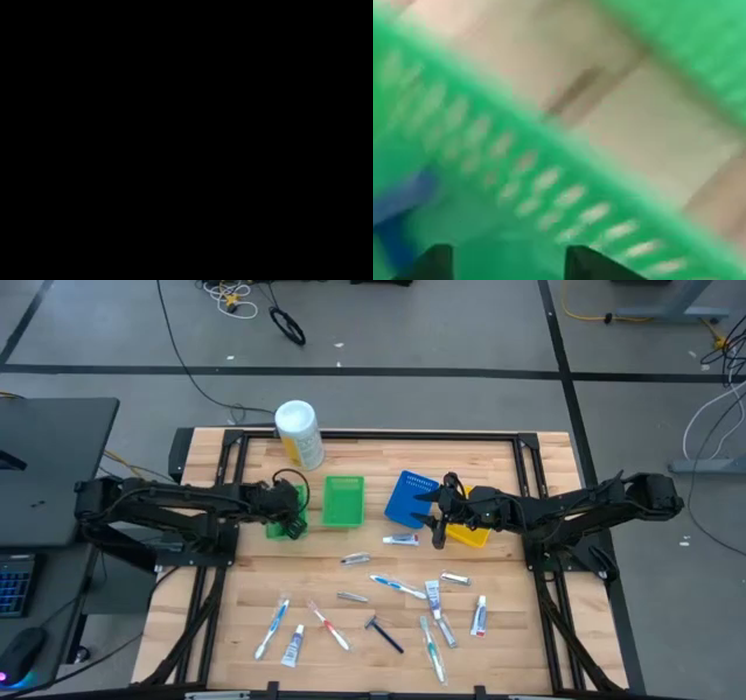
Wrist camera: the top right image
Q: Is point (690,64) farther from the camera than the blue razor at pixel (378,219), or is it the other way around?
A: point (690,64)
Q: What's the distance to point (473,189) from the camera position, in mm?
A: 161
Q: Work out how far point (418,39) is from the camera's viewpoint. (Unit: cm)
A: 11.4
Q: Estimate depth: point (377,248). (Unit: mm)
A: 151
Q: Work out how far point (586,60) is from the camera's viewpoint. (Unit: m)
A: 0.182
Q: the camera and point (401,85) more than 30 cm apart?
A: no
